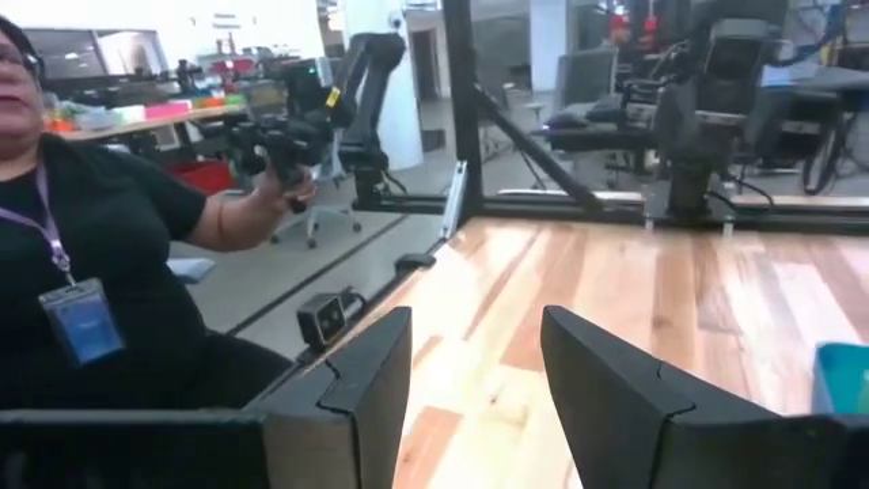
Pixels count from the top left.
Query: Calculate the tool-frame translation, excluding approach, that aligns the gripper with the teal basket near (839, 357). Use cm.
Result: 27.2cm right, 12.4cm down.
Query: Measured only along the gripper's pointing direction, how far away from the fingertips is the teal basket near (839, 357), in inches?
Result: 6.5in.
